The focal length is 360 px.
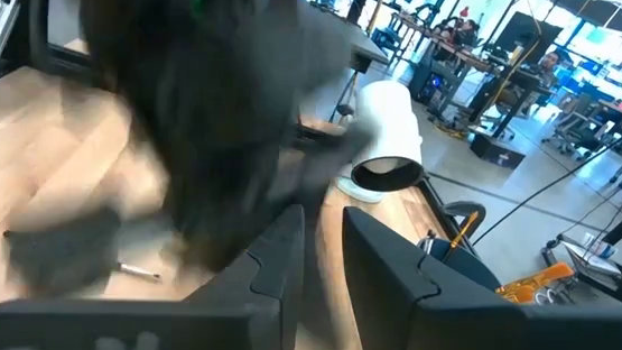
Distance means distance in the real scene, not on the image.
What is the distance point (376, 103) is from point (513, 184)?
3.803 m

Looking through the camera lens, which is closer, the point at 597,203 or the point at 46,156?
the point at 46,156

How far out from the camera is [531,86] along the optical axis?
12.444ft

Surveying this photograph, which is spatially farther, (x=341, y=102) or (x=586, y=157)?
(x=586, y=157)

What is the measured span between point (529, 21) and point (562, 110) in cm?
171.4

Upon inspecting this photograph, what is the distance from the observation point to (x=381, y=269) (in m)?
0.076

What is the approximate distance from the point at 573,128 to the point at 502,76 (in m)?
1.672

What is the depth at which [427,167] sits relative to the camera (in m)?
3.280

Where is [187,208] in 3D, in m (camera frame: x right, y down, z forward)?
(-0.048, 0.013, 0.140)

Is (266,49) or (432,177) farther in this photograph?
(432,177)

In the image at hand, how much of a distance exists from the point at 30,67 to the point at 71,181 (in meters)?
0.279

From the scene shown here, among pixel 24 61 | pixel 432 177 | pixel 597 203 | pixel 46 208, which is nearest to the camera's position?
pixel 46 208

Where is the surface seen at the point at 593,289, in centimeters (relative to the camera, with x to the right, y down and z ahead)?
(187.2, 76.4, 247.0)

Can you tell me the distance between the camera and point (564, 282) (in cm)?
245.1

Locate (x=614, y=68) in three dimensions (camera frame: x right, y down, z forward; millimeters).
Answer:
(3591, -1251, 4486)

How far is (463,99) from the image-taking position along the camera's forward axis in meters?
4.405

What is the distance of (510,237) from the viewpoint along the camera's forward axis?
278.0 cm

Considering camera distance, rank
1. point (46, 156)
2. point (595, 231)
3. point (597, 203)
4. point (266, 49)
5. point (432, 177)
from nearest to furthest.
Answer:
point (266, 49), point (46, 156), point (432, 177), point (595, 231), point (597, 203)

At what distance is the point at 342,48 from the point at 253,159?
0.191ft

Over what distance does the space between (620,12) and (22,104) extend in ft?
19.188

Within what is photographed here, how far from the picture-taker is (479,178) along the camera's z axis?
11.624 ft

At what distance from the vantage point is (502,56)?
3.818m

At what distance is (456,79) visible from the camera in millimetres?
4431
